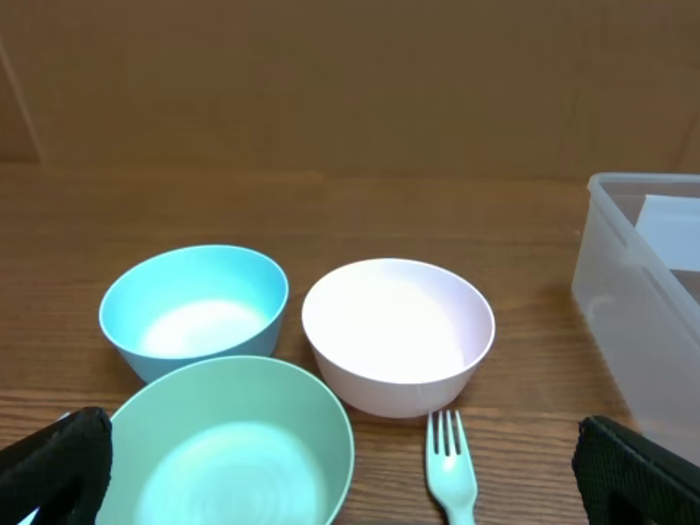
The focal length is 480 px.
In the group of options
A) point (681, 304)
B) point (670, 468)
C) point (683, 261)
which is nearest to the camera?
point (670, 468)

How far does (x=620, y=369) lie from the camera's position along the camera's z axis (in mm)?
305

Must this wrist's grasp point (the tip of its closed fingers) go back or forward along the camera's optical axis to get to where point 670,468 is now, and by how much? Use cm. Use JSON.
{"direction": "back", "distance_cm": 2.4}

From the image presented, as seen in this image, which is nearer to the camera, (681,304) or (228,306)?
(681,304)

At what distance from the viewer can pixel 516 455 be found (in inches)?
10.43

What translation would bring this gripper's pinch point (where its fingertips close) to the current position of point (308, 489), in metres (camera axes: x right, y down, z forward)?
(-0.020, 0.082, 0.146)

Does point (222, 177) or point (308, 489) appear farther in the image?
point (222, 177)

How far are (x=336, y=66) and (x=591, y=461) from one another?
51.3cm

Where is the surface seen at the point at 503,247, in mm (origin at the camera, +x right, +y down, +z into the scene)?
(147, -15, 455)

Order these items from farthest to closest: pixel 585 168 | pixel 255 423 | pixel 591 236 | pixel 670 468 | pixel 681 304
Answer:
pixel 585 168 > pixel 591 236 > pixel 255 423 > pixel 681 304 > pixel 670 468

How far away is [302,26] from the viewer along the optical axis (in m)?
0.51

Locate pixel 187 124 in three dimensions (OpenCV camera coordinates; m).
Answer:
(-0.198, -0.168, 0.576)

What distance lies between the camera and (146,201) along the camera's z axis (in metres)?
0.52

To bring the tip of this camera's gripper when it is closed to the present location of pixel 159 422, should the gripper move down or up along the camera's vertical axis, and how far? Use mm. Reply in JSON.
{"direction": "down", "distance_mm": 50}

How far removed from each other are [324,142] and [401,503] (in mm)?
436

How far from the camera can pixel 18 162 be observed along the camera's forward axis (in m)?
0.61

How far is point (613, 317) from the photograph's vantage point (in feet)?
1.02

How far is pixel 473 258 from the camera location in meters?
0.44

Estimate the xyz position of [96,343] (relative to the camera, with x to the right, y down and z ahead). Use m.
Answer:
(-0.181, 0.058, 0.335)

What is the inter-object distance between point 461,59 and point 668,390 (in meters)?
0.40

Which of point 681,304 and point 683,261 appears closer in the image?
point 681,304

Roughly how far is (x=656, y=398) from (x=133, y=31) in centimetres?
58.8

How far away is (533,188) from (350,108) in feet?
0.78

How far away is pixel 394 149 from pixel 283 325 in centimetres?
31.0

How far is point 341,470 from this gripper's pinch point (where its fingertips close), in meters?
0.14

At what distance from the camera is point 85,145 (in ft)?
1.96

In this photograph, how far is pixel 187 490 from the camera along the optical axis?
241mm
